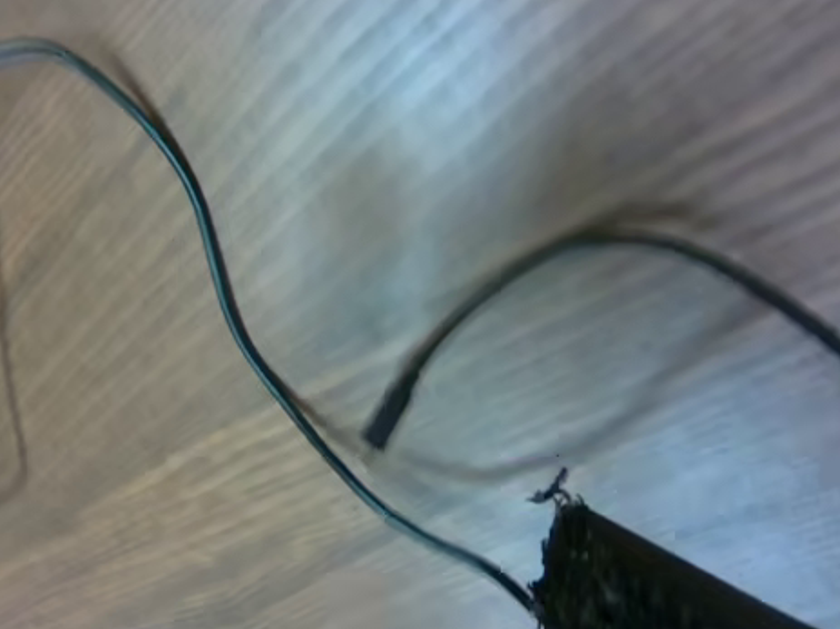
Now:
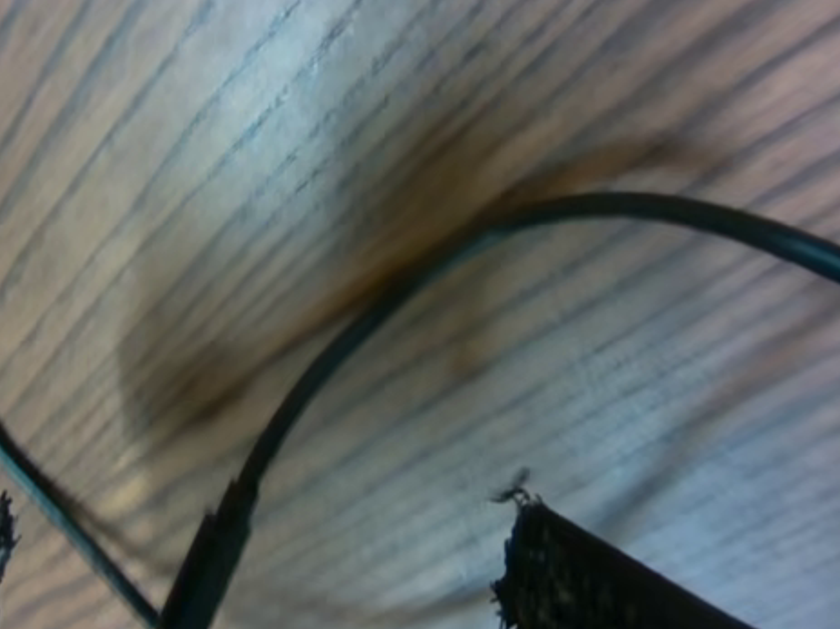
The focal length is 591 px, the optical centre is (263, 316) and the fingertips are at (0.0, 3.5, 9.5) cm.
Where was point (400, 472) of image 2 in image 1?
[493, 382]
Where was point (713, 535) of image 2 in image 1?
[684, 437]
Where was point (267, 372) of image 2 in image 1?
[425, 313]
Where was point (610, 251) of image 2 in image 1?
[639, 263]
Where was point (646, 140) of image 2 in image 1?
[668, 204]
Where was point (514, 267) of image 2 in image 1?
[582, 266]
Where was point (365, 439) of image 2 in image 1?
[476, 359]
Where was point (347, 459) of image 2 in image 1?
[464, 370]
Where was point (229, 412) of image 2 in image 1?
[394, 339]
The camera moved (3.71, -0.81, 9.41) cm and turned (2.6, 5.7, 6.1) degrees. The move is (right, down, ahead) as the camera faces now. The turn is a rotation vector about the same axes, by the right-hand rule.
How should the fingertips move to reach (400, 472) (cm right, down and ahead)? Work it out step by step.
In image 1: (493, 382)
Lens distortion: small
With the camera's turn undone = (493, 382) rotated by (-2.6, -5.7, -6.1) degrees = (436, 386)
Disparity in y = 386 - 472 = -86 px
Pixels from centre = 386 - 316 = 70 px
Depth = (focal length * move down - pixels from centre * move ahead) / disparity = (591 * (-0.81) - 70 * 9.41) / (-86) = (-478.71 - 658.7) / (-86) = -1137.41 / (-86) = 13.2 cm
Right of the camera = (x - centre x) * depth / focal length = (400 - 263) * 13.2 / 591 = 3.1 cm
Down from the camera = (y - centre y) * depth / focal length = (472 - 316) * 13.2 / 591 = 3.5 cm
From the fingertips = (right, down, depth) - fingertips = (3.1, 3.5, 13.2) - (0.0, 3.5, 9.5) = (3.1, 0.0, 3.7) cm
Would the fingertips close on that exact spot? no
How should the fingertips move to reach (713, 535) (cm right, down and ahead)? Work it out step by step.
In image 1: (684, 437)
Lens distortion: small
With the camera's turn undone = (684, 437) rotated by (-2.6, -5.7, -6.1) degrees = (615, 416)
Disparity in y = 416 - 535 = -119 px
Pixels from centre = 416 - 316 = 100 px
Depth = (focal length * move down - pixels from centre * move ahead) / disparity = (591 * (-0.81) - 100 * 9.41) / (-119) = (-478.71 - 941) / (-119) = -1419.71 / (-119) = 11.9 cm
Right of the camera ≈ 9.2 cm
Down from the camera ≈ 4.5 cm
From the fingertips = (right, down, depth) - fingertips = (9.2, 4.5, 11.9) - (0.0, 3.5, 9.5) = (9.2, 1.0, 2.4) cm
Would the fingertips close on that exact spot? no
